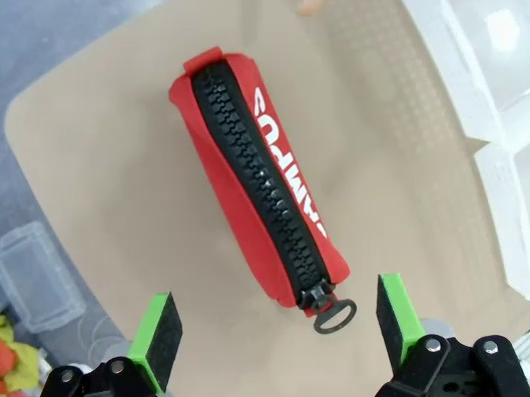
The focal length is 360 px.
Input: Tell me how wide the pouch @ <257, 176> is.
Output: about 7.3 centimetres
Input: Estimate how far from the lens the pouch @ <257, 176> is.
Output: about 22.6 centimetres
